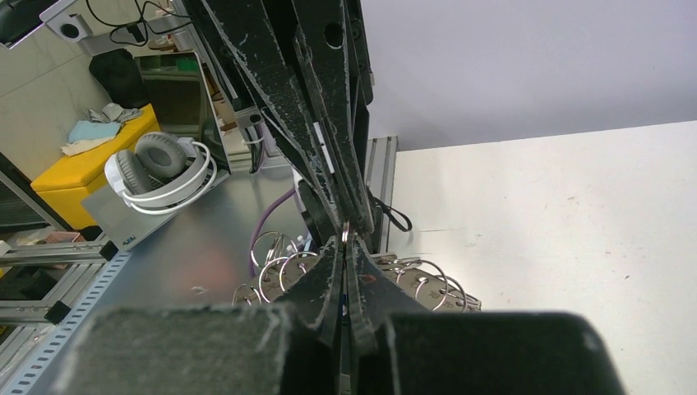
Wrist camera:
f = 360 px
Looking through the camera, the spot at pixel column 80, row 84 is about 239cm away.
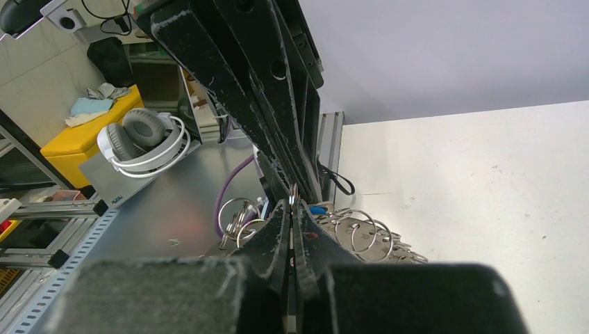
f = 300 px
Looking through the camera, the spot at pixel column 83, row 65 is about 245cm away.
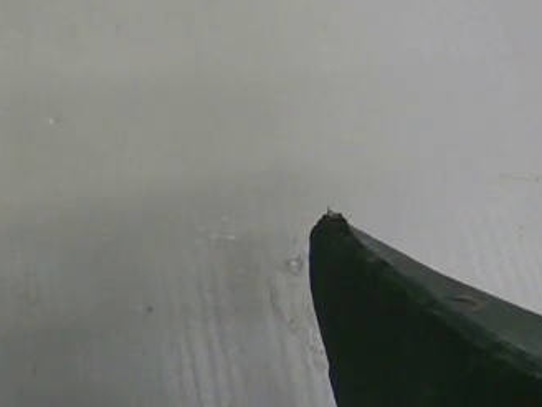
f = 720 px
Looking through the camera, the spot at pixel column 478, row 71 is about 22cm away.
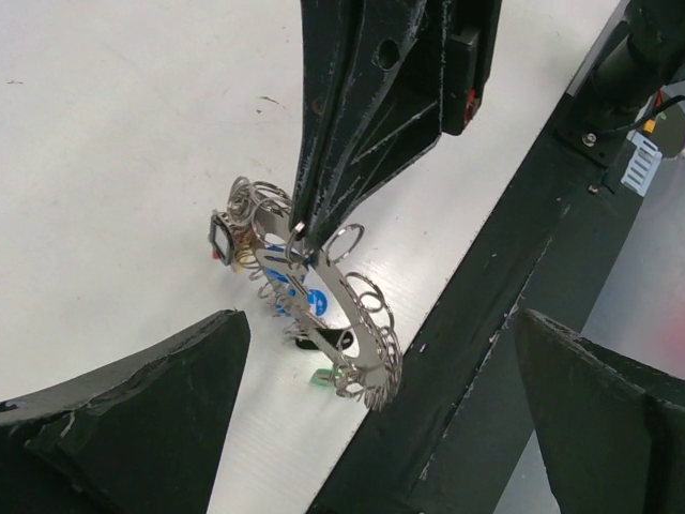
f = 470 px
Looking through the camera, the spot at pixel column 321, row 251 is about 21cm away.
